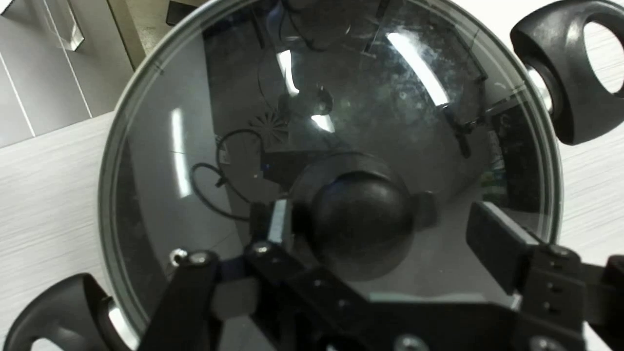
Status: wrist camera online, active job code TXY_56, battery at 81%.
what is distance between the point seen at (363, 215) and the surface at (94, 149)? 0.240 metres
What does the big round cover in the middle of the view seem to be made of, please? It seems to be made of clear glass with a metal rim.
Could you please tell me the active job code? The active job code is TXY_56.
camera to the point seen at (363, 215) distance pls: 0.148 metres
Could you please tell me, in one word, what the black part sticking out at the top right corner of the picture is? Handle
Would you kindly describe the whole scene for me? The camera looks down on a pot with a see-through round lid and black handles, resting on a pale surface. Bright lights and dark shapes are reflected in the lid. Black gripper parts are visible along the bottom of the picture.
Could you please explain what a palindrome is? A palindrome is a word or phrase that reads the same forwards and backwards, such as "level".
